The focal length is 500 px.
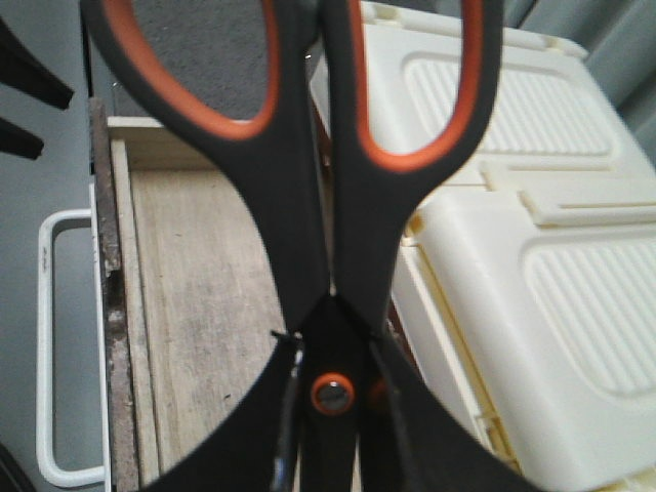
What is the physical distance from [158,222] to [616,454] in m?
0.32

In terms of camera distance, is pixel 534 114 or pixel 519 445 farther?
pixel 534 114

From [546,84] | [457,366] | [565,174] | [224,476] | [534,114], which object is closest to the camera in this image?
[224,476]

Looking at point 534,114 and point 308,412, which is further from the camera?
point 534,114

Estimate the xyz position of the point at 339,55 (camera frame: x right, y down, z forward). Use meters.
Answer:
(0.001, -0.031, 0.086)

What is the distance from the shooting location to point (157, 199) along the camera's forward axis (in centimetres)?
39.4

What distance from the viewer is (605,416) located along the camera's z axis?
0.24m

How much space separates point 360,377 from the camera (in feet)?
0.33

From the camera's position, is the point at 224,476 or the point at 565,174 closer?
the point at 224,476

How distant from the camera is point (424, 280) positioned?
0.29 metres

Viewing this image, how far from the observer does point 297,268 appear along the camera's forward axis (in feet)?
0.32

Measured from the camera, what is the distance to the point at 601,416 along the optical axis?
0.24 metres

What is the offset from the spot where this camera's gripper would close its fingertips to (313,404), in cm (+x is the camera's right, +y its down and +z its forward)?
(-0.4, 0.3, -1.5)

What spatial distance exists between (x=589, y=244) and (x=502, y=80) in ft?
0.50

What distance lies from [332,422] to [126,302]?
0.776ft

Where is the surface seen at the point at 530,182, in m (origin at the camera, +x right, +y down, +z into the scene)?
(0.130, -0.034, 0.331)

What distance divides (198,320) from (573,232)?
0.832ft

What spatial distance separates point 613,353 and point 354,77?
0.25 meters

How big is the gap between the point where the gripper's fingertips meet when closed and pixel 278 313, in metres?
0.26

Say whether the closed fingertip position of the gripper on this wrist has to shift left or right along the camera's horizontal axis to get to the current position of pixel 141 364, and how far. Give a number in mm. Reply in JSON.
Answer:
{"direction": "left", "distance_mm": 110}

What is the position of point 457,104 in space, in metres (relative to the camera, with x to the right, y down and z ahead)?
(0.023, -0.024, 0.093)

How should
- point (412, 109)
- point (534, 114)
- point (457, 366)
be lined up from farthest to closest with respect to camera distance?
point (534, 114)
point (412, 109)
point (457, 366)

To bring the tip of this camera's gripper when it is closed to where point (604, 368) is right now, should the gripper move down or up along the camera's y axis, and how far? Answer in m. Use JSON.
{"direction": "down", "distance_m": 0.037}

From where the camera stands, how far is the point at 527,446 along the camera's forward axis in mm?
236

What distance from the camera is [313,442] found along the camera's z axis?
10.7cm

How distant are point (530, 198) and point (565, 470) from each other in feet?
0.53

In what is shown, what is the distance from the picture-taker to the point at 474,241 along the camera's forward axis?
28.2cm
